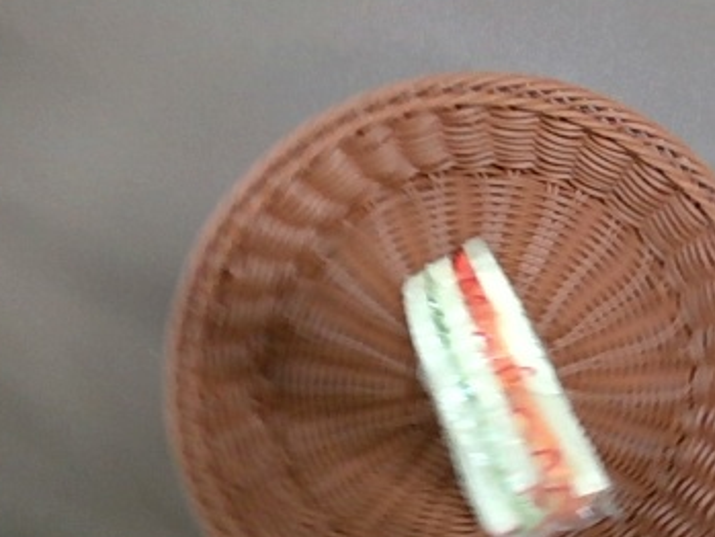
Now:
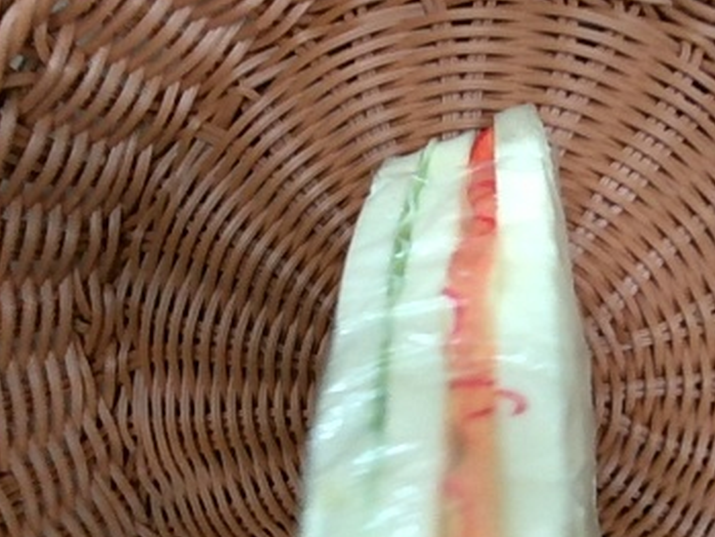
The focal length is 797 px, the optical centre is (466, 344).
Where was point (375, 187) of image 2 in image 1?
[408, 294]
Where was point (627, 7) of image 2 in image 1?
[514, 171]
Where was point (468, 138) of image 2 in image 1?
[447, 259]
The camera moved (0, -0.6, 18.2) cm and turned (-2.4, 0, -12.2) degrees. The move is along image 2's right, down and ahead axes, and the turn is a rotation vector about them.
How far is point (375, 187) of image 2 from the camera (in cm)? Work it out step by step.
Match in image 1: (408, 294)
Lens distortion: small
Without the rotation = (408, 294) rotated by (2.4, 0, 12.2) degrees = (423, 249)
Parallax in y = 249 - 187 = 62 px
Pixels from centre = 249 - 344 = -95 px
Depth = (focal length * move down - pixels from centre * move ahead) / parallax = (797 * (-0.6) - (-95) * 18.2) / 62 = (-478.2 - (-1729)) / 62 = 1250.8 / 62 = 20.2 cm
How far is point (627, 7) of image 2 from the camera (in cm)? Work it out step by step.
Match in image 1: (514, 171)
Lens distortion: small
Without the rotation = (514, 171) rotated by (2.4, 0, 12.2) degrees = (554, 150)
Parallax in y = 150 - 7 = 143 px
Pixels from centre = 150 - 344 = -194 px
Depth = (focal length * move down - pixels from centre * move ahead) / parallax = (797 * (-0.6) - (-194) * 18.2) / 143 = (-478.2 - (-3530.8)) / 143 = 3052.6 / 143 = 21.3 cm
